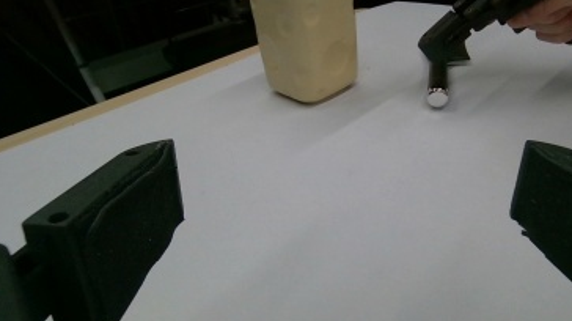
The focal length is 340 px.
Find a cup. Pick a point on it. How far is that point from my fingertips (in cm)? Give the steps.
Where the fingertips would meet: pixel (353, 170), depth ≈ 11.2 cm
Cup: pixel (302, 5), depth ≈ 29.5 cm
Ahead = object depth - fingertip depth = 29.5 - 11.2 = 18.3 cm
Right of the fingertips ≈ -2.6 cm
Down from the fingertips ≈ -13.2 cm
Distance = √(ahead² + right² + down²) = √(18.3² + (-2.6)² + (-13.2)²) = 22.7 cm
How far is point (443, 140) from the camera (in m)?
0.279
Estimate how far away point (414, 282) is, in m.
0.177
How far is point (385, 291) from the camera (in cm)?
17.4
